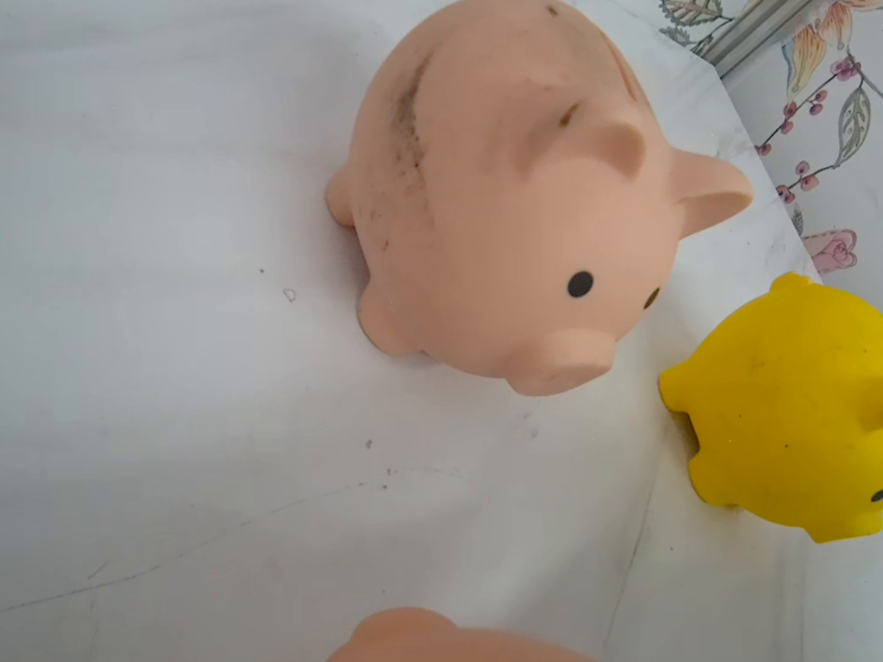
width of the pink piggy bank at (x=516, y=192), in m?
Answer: about 0.103 meters
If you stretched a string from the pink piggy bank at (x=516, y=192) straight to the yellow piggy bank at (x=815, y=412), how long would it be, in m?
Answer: about 0.182 meters
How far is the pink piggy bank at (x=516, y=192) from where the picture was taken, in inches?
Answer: about 6.0 inches
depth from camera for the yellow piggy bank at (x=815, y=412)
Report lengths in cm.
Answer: about 25.9 centimeters
